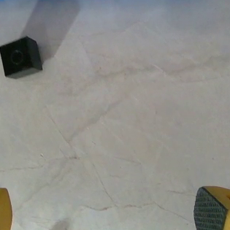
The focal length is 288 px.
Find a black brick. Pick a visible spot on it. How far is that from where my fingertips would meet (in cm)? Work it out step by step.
Where the fingertips would meet: at (103, 203), depth ~ 9.3 cm
Black brick: at (20, 57), depth ~ 26.9 cm
Forward = object depth - fingertip depth = 26.9 - 9.3 = 17.6 cm
Right of the fingertips ~ -7.5 cm
Down from the fingertips ~ -7.1 cm
Straight-line distance = sqrt(forward**2 + right**2 + down**2) = sqrt(17.6**2 + (-7.5)**2 + (-7.1)**2) = 20.4 cm
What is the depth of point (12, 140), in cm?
29.2
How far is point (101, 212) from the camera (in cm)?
26.5
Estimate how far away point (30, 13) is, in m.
0.29
